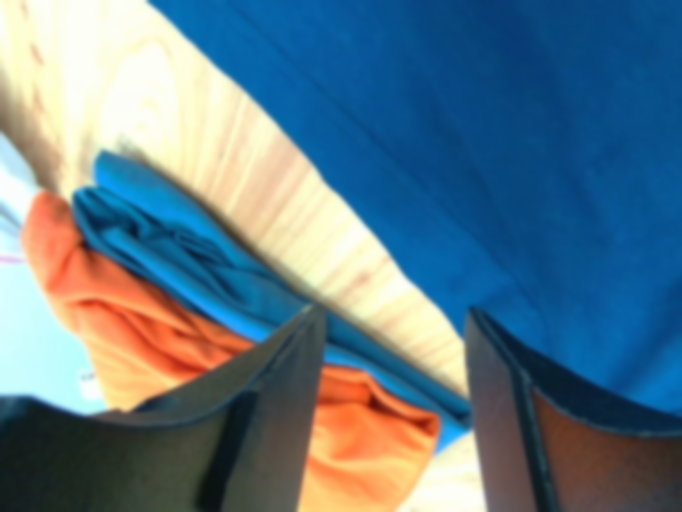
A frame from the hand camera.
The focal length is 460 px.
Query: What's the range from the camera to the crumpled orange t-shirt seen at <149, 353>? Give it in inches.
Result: around 8.6 in
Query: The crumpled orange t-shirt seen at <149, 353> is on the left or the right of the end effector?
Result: left
